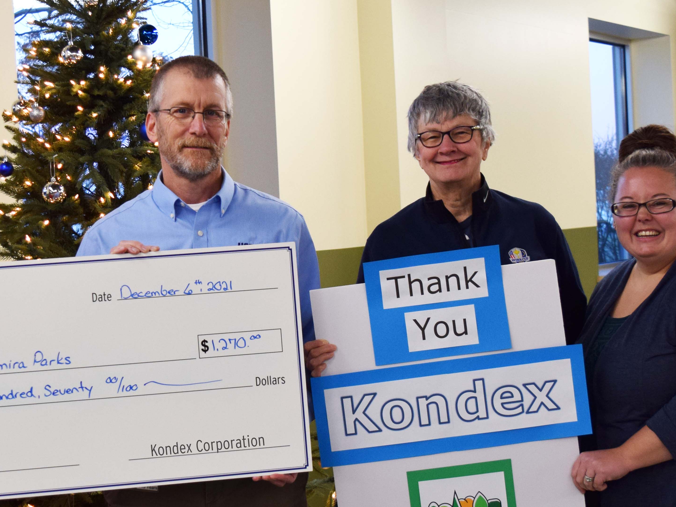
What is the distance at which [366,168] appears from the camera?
522 centimetres

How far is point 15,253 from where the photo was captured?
8.43ft

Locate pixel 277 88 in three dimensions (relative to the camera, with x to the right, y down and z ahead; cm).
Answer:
(-29, -78, 468)

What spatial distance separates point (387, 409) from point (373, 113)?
3.34 m

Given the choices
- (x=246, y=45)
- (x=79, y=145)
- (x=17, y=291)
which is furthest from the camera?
(x=246, y=45)

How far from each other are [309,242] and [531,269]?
452 mm

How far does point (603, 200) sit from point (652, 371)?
6393 millimetres

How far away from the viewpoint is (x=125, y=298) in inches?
72.4

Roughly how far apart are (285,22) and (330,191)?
862mm

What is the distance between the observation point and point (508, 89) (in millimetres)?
6393

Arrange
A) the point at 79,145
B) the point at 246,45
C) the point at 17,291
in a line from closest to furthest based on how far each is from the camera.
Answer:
1. the point at 17,291
2. the point at 79,145
3. the point at 246,45

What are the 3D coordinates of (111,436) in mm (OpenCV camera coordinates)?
(-422, 340, 1807)

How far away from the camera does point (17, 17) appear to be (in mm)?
3887

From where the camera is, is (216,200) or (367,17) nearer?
(216,200)

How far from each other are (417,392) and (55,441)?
72cm

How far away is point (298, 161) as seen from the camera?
15.8ft

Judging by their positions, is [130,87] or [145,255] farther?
[130,87]

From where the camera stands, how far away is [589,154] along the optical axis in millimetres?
7279

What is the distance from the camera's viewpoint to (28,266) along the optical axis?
71.0 inches

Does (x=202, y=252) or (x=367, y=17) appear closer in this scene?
(x=202, y=252)

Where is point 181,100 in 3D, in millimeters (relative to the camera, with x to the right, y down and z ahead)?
(-303, -296, 1892)

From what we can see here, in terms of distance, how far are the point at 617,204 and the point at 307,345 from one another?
2.33 feet

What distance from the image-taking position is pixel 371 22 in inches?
202
